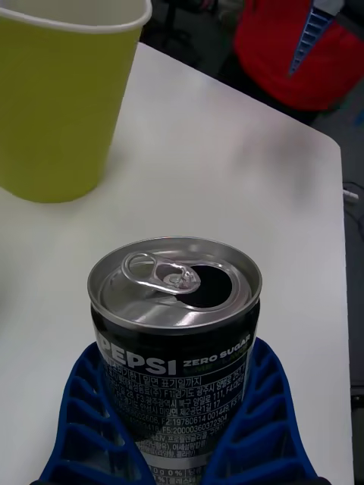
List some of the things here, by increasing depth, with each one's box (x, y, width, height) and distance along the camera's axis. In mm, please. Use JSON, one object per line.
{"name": "yellow-green paper cup", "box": [0, 0, 152, 202], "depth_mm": 243}
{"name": "black office chair", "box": [141, 0, 77, 67], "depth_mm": 2500}

